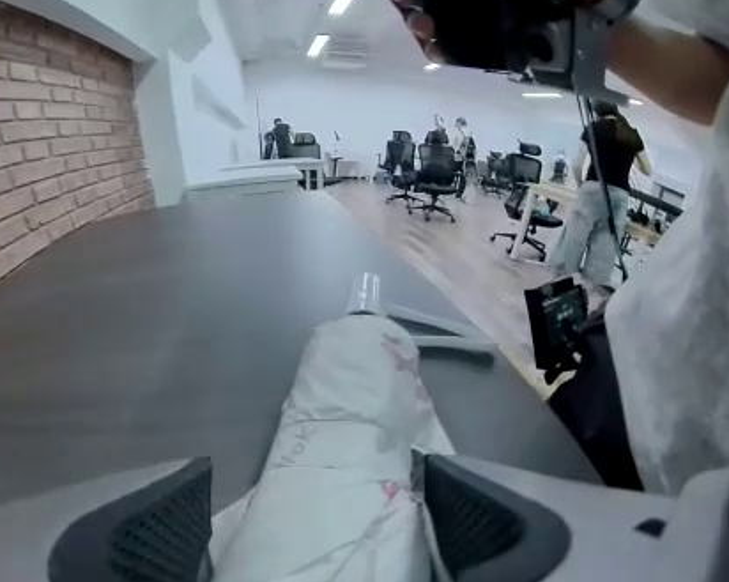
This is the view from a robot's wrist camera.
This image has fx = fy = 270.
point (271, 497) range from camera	7.2 centimetres
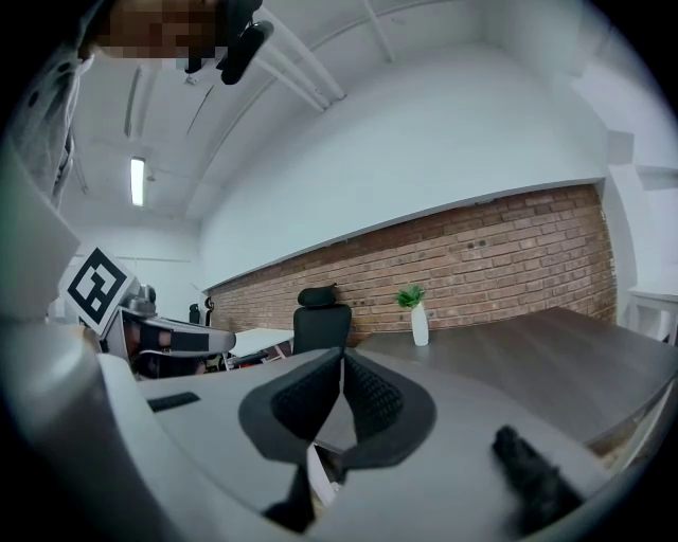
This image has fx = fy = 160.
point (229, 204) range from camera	213.8 centimetres
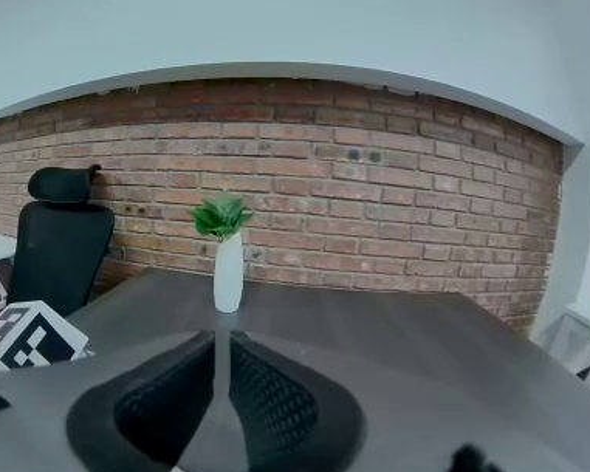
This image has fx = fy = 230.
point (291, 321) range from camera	58.5 centimetres
